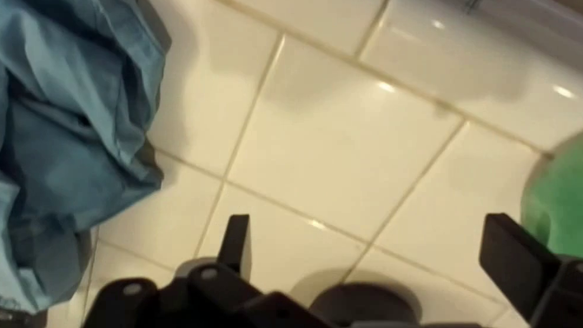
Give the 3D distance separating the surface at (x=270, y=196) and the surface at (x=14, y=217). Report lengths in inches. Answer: Around 6.2 inches, point to point.
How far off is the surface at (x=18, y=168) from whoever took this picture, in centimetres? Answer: The depth is 24.5 centimetres.
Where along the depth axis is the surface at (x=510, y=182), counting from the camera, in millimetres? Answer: Close to 261 millimetres.
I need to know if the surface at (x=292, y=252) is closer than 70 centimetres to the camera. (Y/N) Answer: Y
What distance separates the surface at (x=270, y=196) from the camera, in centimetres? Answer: It's roughly 30.2 centimetres from the lens.
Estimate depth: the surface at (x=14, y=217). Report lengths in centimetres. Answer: Maybe 25.9 centimetres.
